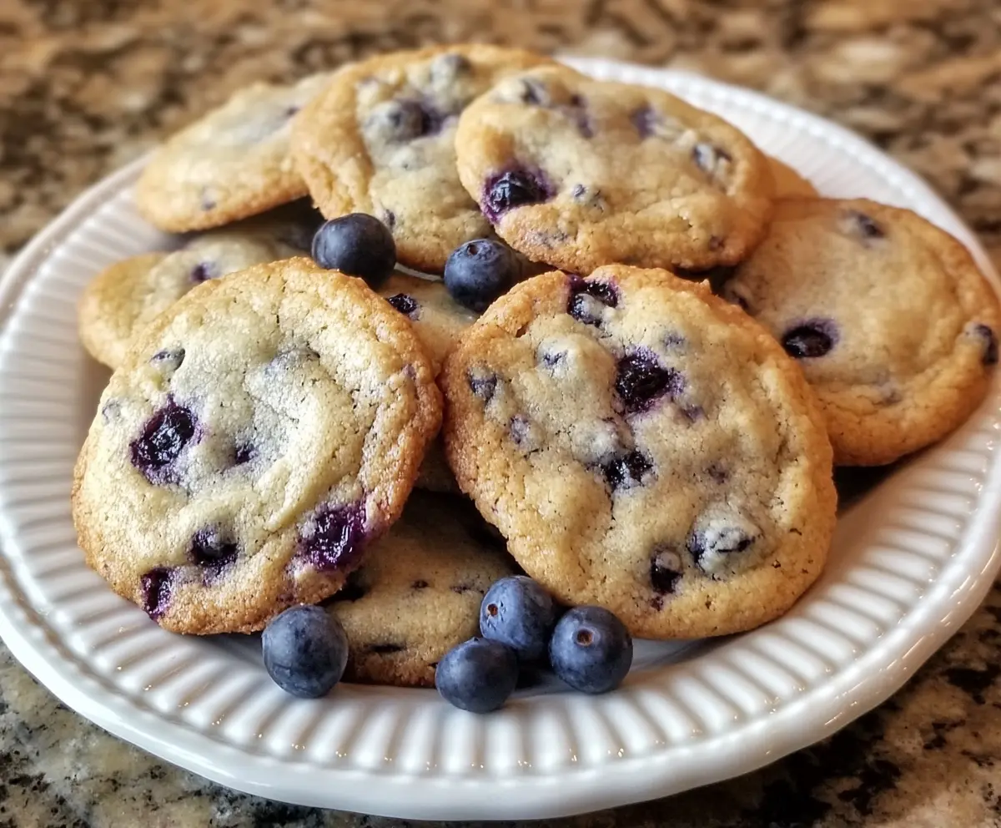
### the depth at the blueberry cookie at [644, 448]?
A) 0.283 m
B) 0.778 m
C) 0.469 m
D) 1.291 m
A) 0.283 m

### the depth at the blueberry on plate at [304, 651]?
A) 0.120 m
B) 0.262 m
B) 0.262 m

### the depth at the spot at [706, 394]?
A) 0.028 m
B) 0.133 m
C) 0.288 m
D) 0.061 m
C) 0.288 m

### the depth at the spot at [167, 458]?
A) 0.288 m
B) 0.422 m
A) 0.288 m

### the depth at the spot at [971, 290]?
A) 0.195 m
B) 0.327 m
B) 0.327 m

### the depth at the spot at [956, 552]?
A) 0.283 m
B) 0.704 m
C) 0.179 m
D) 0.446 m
A) 0.283 m

